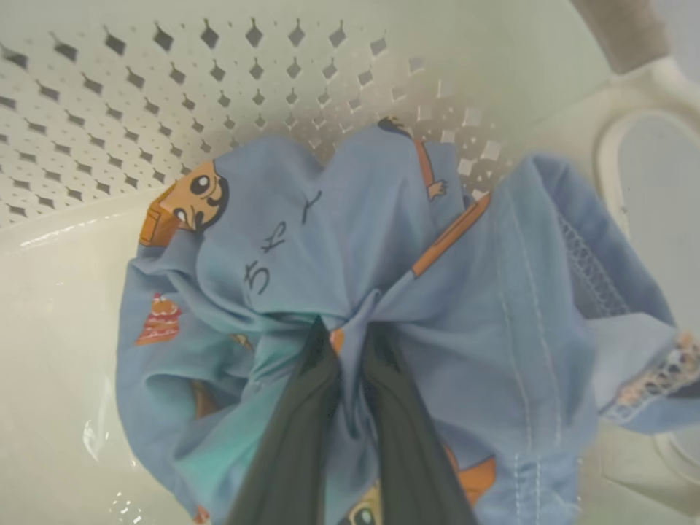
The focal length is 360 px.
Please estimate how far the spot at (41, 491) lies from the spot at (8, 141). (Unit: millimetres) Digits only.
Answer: 167
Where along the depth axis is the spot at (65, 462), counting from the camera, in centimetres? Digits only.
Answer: 17.7
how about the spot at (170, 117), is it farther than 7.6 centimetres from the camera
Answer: yes
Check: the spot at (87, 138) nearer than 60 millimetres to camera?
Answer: no
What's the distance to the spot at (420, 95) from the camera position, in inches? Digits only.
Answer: 5.0
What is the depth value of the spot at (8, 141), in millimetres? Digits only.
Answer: 109
